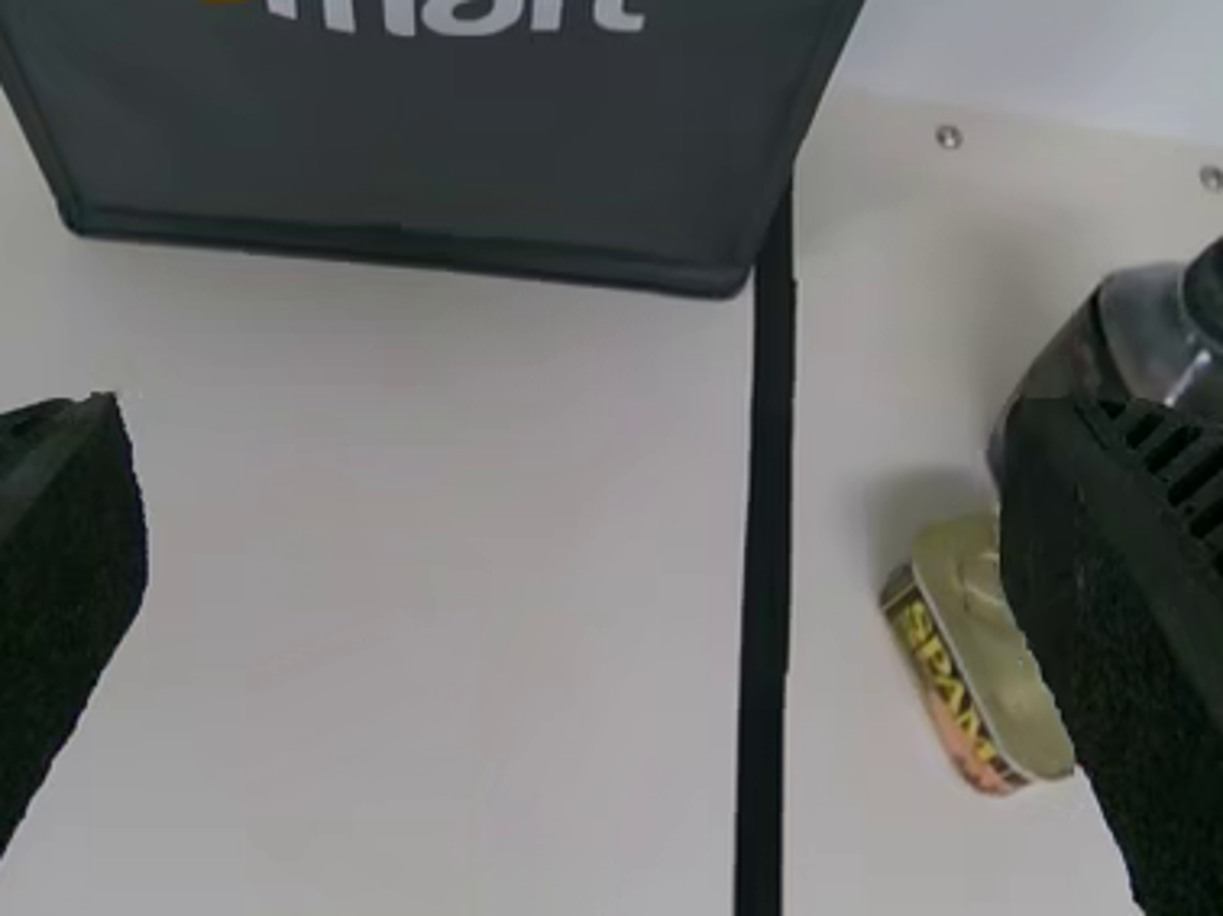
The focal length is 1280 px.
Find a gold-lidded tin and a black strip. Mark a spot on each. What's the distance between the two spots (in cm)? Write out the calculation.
Gold-lidded tin: pixel (943, 603), depth ≈ 46.7 cm
Black strip: pixel (765, 613), depth ≈ 50.5 cm
Gap in the image plane ≈ 6.3 cm
Depth gap = 50.5 - 46.7 = 3.8 cm
Straight-line distance = √(gap in the image plane² + depth gap²) = √(6.3² + 3.8²) = 7.4 cm
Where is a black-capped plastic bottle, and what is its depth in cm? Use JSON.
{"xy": [1189, 338], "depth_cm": 42.7}
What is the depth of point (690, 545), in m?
0.513
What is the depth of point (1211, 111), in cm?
63.4
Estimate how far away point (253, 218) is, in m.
0.518
